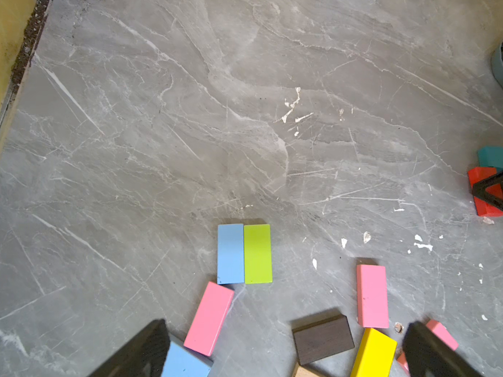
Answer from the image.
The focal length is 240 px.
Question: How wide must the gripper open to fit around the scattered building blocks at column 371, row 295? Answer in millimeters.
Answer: 33

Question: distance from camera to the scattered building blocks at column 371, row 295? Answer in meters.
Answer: 0.267

